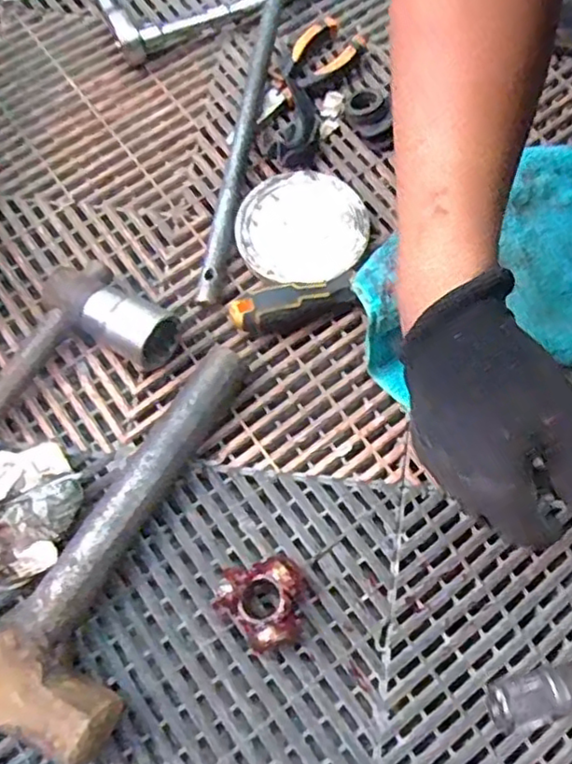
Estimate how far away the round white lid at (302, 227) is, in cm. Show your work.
Opposite edges: (234, 225), (371, 225)
Real span ≈ 10.9 cm
Apparent span = 371 − 234 = 137 px
Focal length ≈ 650 px
Distance = focal length × real span / apparent span = 650 × 10.9 / 137 = 51.7 cm
